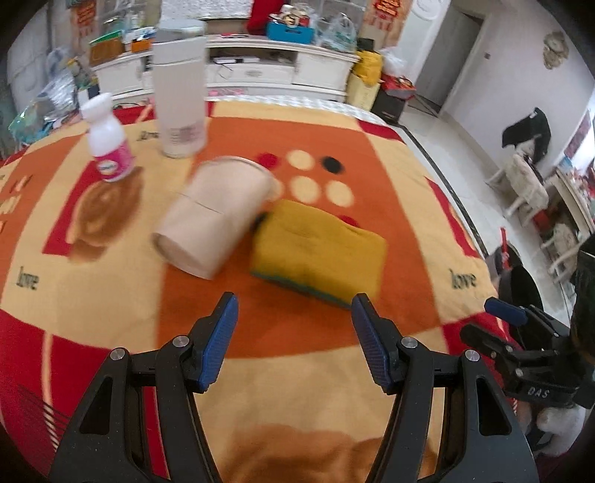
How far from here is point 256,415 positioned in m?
0.126

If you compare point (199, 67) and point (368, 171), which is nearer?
point (199, 67)

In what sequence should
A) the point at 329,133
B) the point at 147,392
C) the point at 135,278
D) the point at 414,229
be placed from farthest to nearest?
the point at 329,133 → the point at 414,229 → the point at 135,278 → the point at 147,392

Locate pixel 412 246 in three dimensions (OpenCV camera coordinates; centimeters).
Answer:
(13.3, 0.4, 23.5)

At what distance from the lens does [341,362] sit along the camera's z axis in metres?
0.157

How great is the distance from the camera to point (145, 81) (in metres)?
1.037

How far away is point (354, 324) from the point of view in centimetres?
11.3

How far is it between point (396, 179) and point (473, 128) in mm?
3057

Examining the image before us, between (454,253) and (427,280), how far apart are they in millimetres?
78

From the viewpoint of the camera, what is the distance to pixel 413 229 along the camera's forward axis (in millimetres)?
250

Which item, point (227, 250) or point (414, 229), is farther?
point (414, 229)

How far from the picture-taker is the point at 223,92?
1277mm

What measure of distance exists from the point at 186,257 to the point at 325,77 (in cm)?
170.5

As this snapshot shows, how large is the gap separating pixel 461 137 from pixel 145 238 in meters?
3.406

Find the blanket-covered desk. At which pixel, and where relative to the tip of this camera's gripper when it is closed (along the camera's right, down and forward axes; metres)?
(372,427), offset (0.061, 0.111, -0.002)

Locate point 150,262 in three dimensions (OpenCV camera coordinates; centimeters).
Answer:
(-12.5, 1.7, 17.1)

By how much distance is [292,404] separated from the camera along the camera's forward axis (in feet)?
0.441

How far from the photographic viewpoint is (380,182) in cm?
28.5
